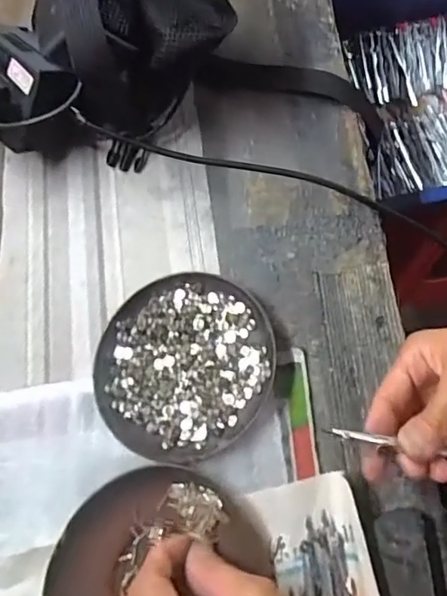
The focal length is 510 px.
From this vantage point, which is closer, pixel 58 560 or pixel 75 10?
pixel 75 10

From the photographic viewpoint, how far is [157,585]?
0.312 metres

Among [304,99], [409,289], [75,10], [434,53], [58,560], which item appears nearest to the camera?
[75,10]

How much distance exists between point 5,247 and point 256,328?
0.668 feet

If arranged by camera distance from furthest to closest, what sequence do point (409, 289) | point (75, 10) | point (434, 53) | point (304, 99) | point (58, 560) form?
1. point (409, 289)
2. point (434, 53)
3. point (304, 99)
4. point (58, 560)
5. point (75, 10)

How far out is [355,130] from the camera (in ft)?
1.294

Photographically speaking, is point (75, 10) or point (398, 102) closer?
point (75, 10)

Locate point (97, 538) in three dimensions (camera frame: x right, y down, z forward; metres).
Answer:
(-0.068, 0.133, 0.364)

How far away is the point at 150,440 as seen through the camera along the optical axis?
1.196 ft

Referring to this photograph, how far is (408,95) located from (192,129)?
0.969 ft

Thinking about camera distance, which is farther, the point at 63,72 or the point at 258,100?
the point at 258,100

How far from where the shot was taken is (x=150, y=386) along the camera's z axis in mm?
374

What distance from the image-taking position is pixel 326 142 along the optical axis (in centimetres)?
40.0

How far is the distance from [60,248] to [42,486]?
0.517 feet

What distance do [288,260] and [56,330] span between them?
17.3 centimetres

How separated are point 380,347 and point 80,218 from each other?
0.249m

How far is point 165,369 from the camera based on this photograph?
1.230 ft

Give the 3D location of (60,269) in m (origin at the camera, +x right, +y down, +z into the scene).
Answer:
(-0.118, -0.028, 0.417)

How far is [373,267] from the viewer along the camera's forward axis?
14.66 inches

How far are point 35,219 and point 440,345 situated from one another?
12.33 inches

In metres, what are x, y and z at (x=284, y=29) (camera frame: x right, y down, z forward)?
(0.054, -0.249, 0.426)

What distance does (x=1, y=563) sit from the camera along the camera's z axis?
14.99 inches

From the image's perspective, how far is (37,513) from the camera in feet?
1.251
